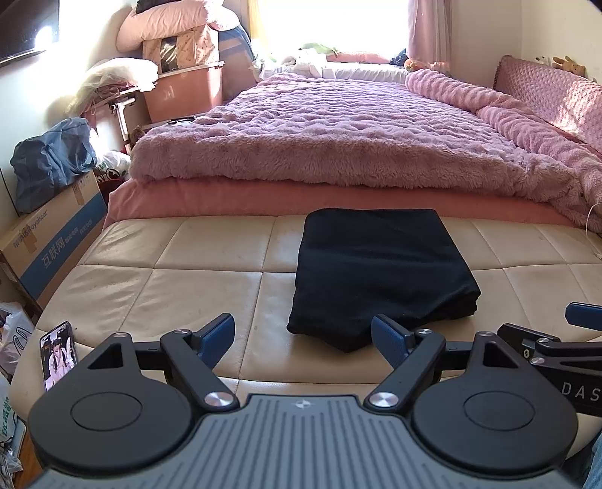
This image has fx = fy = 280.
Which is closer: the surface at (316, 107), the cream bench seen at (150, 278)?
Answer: the cream bench seen at (150, 278)
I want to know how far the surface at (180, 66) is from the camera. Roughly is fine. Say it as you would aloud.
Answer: one hundred forty-one centimetres
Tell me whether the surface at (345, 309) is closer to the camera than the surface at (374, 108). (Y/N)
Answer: Y
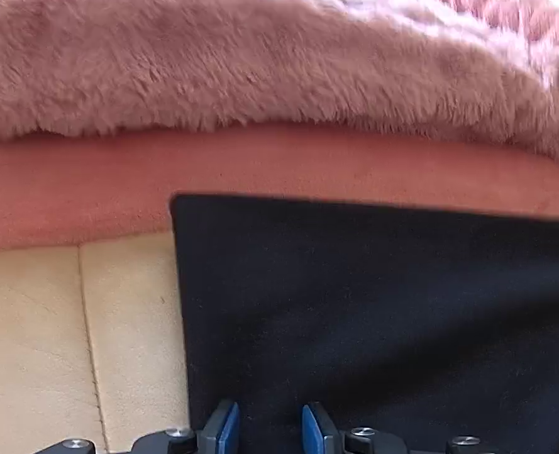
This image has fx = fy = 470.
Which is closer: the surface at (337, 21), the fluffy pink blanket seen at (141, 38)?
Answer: the fluffy pink blanket seen at (141, 38)
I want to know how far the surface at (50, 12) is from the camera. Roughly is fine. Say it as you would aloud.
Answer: twenty-three centimetres
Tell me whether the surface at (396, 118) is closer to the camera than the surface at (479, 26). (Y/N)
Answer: Y
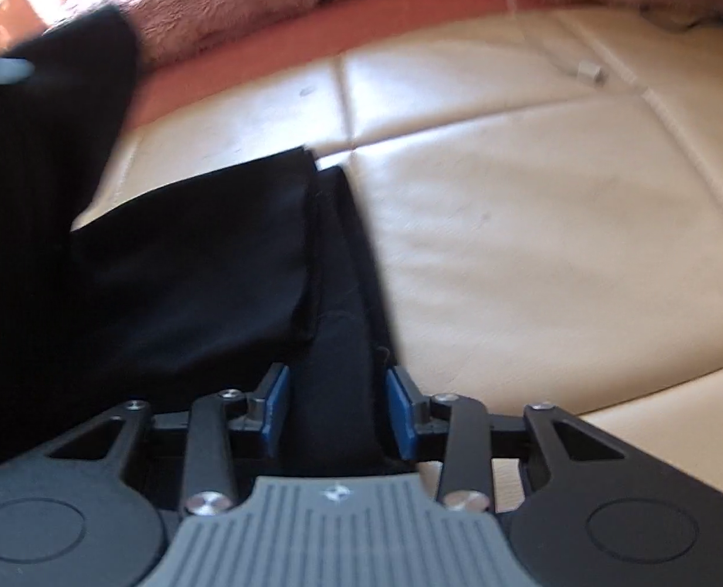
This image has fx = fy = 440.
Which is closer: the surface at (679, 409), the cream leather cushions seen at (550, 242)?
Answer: the surface at (679, 409)
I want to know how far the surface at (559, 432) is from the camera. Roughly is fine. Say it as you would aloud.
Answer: eight centimetres
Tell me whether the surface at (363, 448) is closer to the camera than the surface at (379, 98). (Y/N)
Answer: Y
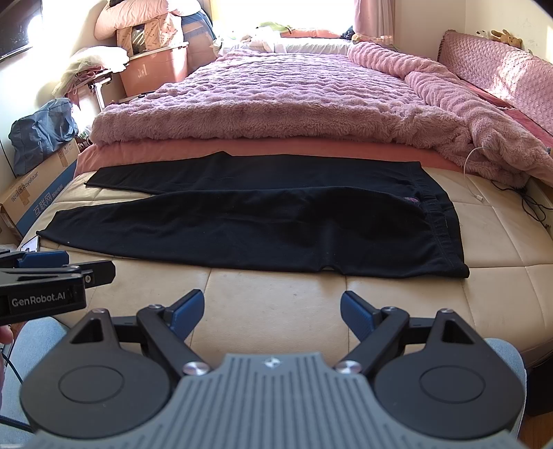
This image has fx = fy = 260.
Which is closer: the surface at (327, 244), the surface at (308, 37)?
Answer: the surface at (327, 244)
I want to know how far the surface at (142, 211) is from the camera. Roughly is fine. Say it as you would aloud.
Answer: forty-seven centimetres
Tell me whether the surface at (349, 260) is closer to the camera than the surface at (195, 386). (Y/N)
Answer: N
